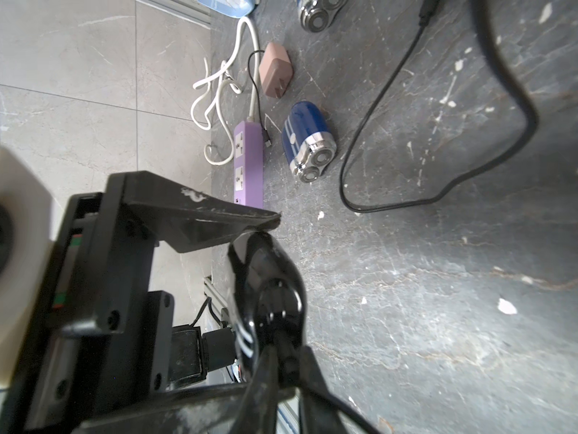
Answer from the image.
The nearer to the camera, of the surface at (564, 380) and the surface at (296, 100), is the surface at (564, 380).
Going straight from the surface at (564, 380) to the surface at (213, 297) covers 654 mm.
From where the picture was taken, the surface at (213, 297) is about 658 mm away.
